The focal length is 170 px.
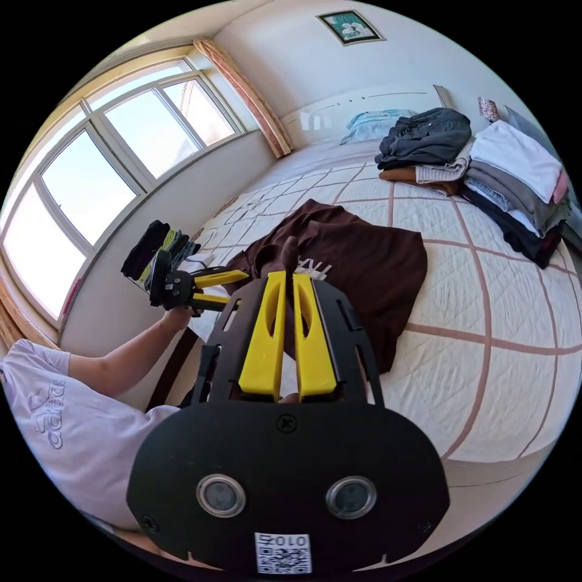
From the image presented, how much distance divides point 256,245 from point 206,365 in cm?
43.3

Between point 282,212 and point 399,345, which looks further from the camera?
point 282,212

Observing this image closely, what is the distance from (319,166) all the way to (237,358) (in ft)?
3.38

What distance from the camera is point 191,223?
1.03 meters

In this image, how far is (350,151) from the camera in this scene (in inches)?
30.22

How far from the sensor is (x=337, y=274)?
0.906 ft

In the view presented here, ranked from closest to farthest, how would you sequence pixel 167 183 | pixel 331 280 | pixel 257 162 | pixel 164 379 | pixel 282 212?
pixel 331 280, pixel 282 212, pixel 167 183, pixel 164 379, pixel 257 162

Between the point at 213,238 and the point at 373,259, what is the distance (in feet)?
2.45

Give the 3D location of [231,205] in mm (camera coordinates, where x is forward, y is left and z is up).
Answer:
(1009, 411, 626)

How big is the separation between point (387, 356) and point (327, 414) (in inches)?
6.63

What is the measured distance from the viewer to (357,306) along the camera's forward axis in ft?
0.75

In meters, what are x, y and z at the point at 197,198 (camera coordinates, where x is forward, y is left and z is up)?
(1.018, 0.700, 0.733)

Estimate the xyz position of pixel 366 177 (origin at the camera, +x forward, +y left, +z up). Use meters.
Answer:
(0.468, -0.254, 0.413)

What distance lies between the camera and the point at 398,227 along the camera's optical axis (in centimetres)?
28.3

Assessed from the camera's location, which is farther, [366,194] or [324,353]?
[366,194]

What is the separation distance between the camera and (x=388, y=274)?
0.764ft

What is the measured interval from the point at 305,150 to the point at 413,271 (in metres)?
1.72

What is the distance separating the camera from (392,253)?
0.25 metres

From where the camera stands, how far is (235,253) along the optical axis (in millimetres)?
520

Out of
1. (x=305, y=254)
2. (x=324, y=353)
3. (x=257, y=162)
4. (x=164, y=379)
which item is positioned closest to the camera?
(x=324, y=353)

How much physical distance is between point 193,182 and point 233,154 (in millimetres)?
476

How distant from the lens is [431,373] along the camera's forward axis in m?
0.14

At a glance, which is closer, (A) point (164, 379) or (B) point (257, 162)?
(A) point (164, 379)
